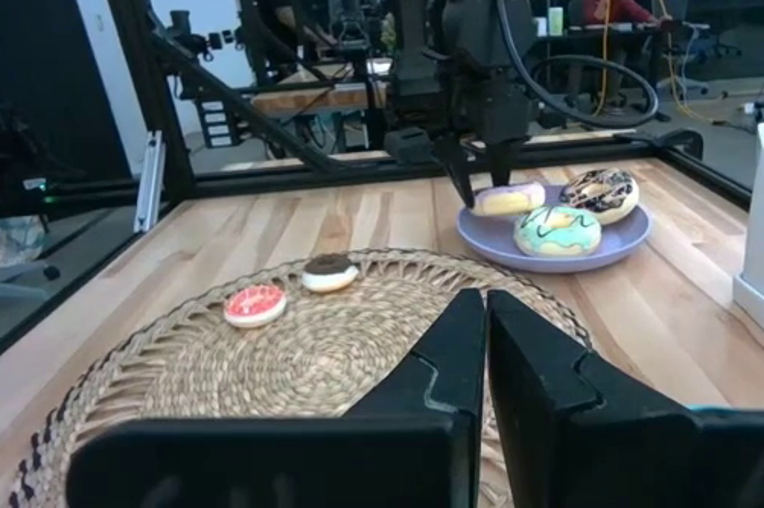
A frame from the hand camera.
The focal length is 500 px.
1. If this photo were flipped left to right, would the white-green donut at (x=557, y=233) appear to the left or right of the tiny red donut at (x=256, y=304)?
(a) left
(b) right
a
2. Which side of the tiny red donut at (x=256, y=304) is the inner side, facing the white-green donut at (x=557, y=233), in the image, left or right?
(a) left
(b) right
b
